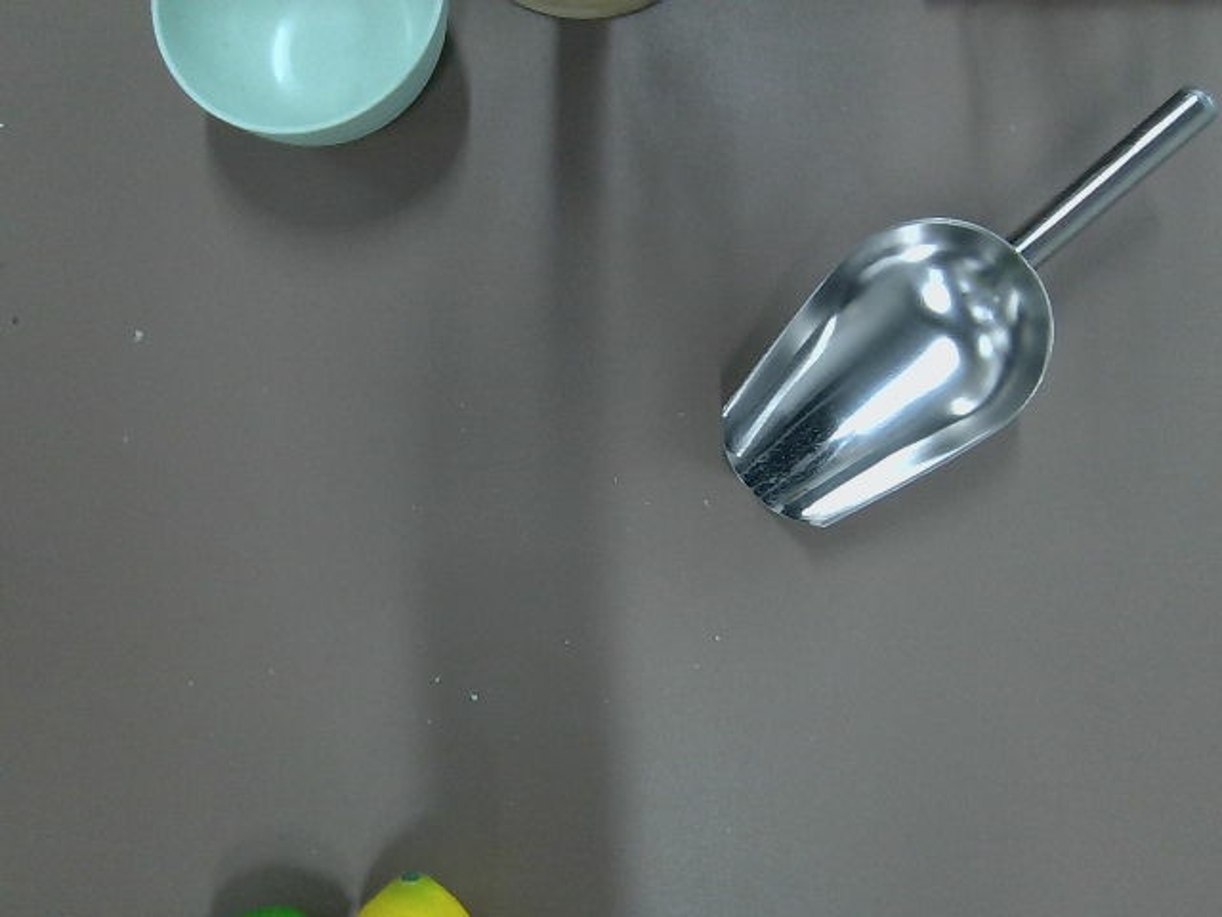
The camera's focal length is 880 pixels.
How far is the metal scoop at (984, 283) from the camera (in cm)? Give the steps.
Actual size ≈ 22.9 cm
Opposite edges: (766, 502), (1161, 106)
Size in the image = sqrt((1161 - 766)^2 + (502 - 106)^2) = 559 px
Depth = focal length * actual size / size in the image = 880 * 22.9 / 559 = 36.1 cm
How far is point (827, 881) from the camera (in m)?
0.401
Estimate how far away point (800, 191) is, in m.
0.420
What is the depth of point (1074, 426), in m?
0.402
